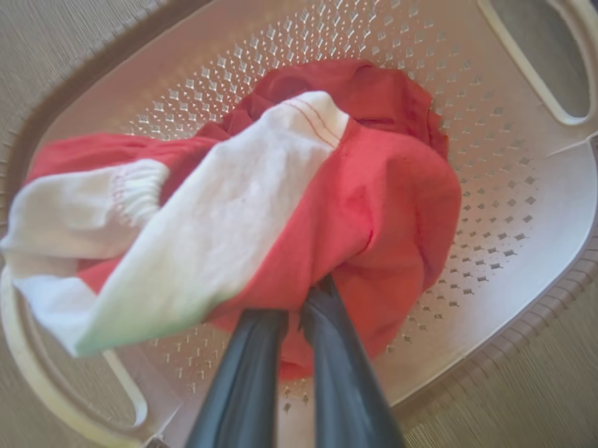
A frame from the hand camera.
Query: Estimate how far from the lens the basket at (530, 205) is.
Result: 18.9 cm
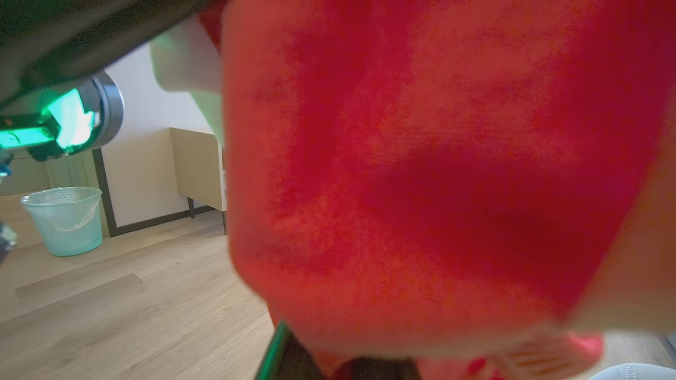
Query: Estimate how far from the lens the pale green bin at (66, 219) is.
Result: 101.5 cm
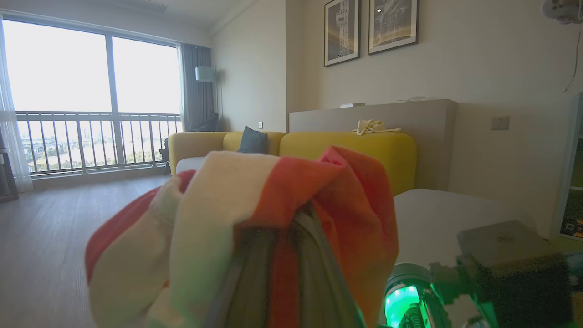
Query: Estimate how far from the lens pixel (52, 291) is.
Result: 89.4 cm
